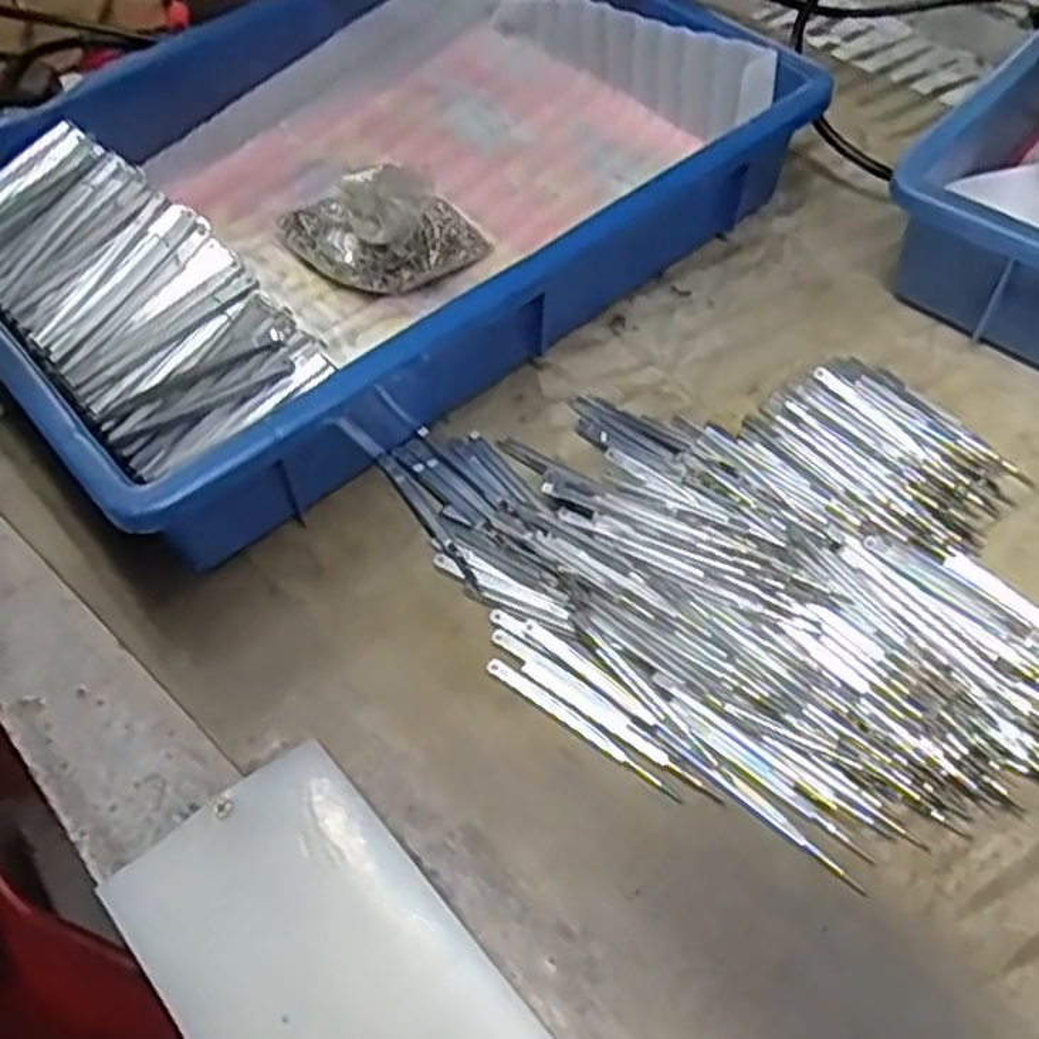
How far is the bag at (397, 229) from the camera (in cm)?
51.1
